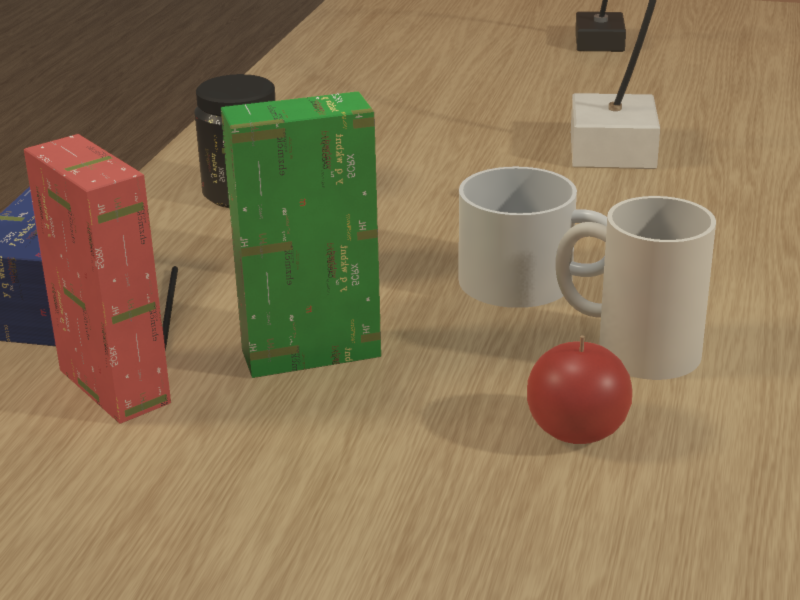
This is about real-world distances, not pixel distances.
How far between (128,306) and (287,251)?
0.357 ft

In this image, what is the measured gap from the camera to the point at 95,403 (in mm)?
887

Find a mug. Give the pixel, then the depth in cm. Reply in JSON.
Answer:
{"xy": [517, 242], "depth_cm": 96.4}

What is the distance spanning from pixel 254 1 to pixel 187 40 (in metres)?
0.440

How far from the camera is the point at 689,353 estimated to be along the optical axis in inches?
35.36

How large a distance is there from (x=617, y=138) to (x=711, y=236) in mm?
343

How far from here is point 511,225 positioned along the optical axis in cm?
95.8

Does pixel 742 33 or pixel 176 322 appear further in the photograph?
pixel 742 33

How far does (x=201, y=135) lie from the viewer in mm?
1125

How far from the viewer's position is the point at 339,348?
0.918 m

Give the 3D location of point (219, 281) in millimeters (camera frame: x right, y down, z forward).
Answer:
(-139, -14, 1034)

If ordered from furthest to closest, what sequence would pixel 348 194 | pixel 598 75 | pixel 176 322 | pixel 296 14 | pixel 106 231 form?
pixel 296 14 > pixel 598 75 > pixel 176 322 > pixel 348 194 > pixel 106 231

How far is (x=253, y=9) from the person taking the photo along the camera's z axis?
4437mm

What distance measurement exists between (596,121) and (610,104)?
0.033 metres

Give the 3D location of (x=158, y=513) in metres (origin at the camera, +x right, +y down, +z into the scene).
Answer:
(-0.141, 0.124, 0.783)

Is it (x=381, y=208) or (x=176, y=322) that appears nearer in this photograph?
(x=176, y=322)

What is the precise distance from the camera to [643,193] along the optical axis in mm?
1162

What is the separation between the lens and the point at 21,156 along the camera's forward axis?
132.75 inches
